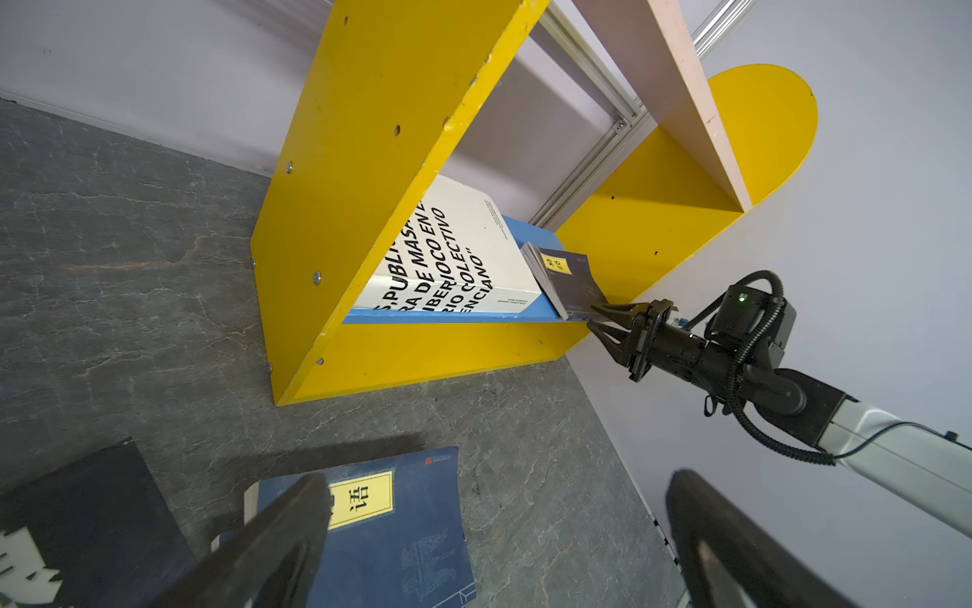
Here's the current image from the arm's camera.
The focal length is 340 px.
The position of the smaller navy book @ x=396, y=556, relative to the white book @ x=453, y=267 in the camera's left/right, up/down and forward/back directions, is 4.9 cm to the left, 23.9 cm down and 1.6 cm back.
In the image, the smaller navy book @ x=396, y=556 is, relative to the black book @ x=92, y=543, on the right.
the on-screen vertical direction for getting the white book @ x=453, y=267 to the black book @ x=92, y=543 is down
